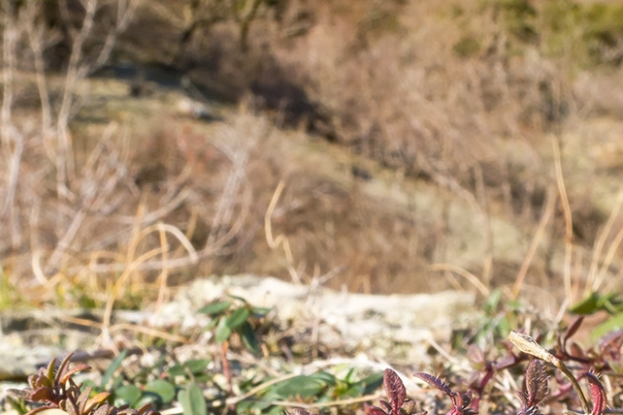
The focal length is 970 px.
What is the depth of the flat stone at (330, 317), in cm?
50.1
